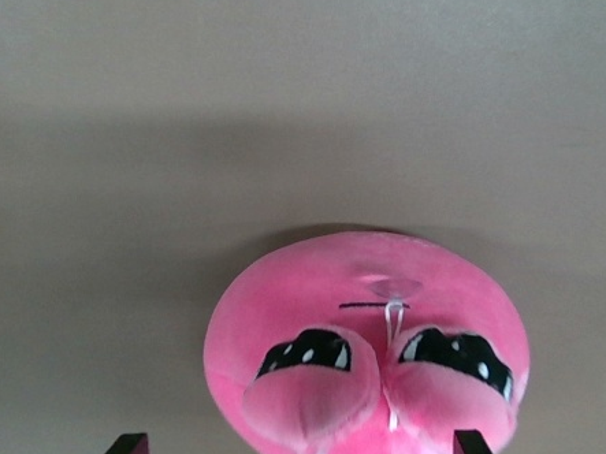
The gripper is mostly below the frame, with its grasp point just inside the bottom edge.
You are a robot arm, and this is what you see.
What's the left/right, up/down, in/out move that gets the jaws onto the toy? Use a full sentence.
Relative to the jaws and in their own frame, the toy is 21 millimetres right, 12 millimetres up and 60 millimetres forward.

